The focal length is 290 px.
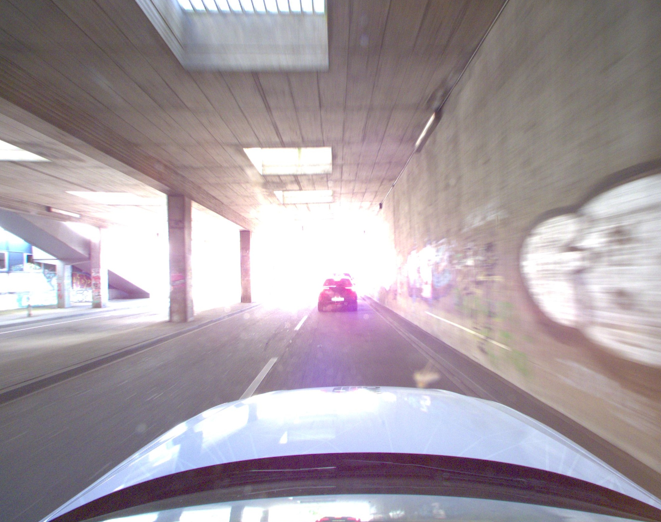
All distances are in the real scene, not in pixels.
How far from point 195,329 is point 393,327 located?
19.1 ft

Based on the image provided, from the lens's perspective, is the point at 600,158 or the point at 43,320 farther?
the point at 43,320

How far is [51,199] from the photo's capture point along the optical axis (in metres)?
13.1

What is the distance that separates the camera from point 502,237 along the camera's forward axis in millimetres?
3792

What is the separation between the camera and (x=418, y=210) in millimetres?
7833

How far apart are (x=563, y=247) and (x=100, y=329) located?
1207 centimetres

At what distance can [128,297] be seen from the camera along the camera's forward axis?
24.2 metres

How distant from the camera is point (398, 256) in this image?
1055 centimetres

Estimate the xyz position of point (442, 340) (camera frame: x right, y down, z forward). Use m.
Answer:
(2.46, 1.72, 6.07)

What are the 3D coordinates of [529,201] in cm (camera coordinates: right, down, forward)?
(233, -68, 325)

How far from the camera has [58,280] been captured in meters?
18.8

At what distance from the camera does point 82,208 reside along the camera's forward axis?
14.7 meters

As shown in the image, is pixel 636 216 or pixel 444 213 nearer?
pixel 636 216

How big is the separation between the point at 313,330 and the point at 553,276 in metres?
6.33

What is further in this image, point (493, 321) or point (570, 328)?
point (493, 321)

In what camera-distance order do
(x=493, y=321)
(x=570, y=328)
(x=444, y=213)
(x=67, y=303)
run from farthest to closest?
1. (x=67, y=303)
2. (x=444, y=213)
3. (x=493, y=321)
4. (x=570, y=328)

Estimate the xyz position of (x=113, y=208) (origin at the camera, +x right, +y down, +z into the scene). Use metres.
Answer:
(-9.91, -2.34, 14.43)

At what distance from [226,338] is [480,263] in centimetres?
610

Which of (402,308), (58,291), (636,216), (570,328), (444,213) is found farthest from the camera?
(58,291)

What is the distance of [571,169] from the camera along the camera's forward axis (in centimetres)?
265

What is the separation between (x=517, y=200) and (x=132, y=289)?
2653cm

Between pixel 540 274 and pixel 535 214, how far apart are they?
684 mm

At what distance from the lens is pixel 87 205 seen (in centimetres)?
1395
